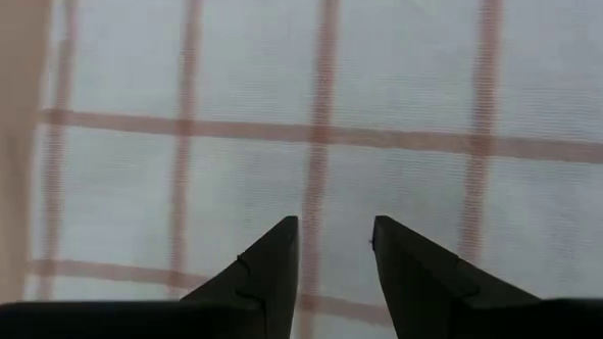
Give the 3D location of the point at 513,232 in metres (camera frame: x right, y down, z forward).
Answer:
(0.075, 0.022, 0.113)

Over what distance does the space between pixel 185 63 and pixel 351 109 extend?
75 mm

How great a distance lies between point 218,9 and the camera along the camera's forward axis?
0.141 meters

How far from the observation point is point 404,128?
0.122 meters

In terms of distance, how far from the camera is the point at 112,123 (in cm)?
15.4

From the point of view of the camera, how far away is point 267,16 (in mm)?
136

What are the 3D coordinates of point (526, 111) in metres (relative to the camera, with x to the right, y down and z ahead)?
(0.078, -0.020, 0.112)

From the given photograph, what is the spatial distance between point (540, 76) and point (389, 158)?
0.190 ft

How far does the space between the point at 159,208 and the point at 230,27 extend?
0.085 m

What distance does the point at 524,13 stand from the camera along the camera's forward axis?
0.112m

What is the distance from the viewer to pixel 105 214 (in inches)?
6.13

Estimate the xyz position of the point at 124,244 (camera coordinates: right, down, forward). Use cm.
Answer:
(-8.2, 3.5, 15.3)

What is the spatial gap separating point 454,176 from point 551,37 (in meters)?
0.056

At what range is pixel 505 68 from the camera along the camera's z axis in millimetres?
114

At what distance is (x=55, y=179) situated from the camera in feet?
0.534

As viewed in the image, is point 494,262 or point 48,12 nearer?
point 494,262

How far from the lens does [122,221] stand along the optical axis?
15.3 cm

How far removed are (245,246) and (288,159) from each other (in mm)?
41

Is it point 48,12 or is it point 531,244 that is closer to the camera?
point 531,244

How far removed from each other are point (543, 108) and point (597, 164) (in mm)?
25

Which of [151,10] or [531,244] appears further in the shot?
[151,10]
